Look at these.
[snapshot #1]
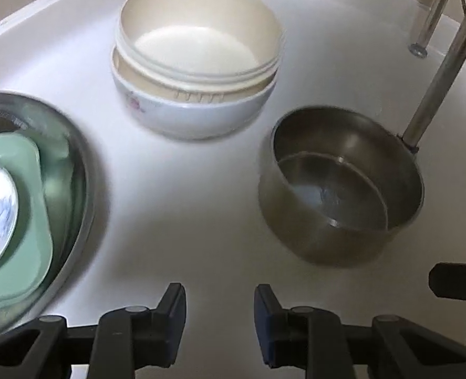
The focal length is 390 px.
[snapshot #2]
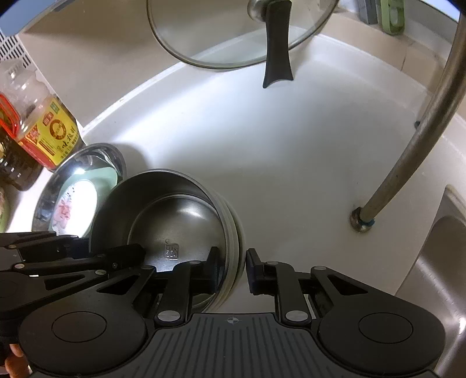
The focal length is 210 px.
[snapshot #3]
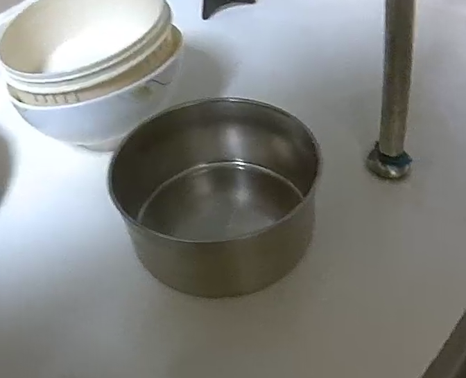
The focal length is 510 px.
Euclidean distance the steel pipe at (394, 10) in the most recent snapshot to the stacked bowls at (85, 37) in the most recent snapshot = 238 mm.
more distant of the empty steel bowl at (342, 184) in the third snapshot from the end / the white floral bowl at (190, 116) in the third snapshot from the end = The empty steel bowl.
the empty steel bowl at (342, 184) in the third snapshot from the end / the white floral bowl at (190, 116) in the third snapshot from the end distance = 135 mm.
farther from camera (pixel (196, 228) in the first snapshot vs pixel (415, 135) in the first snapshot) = Pixel (415, 135) in the first snapshot.
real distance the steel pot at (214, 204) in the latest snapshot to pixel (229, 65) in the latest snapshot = 168 mm.
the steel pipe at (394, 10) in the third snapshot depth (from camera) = 252 mm.
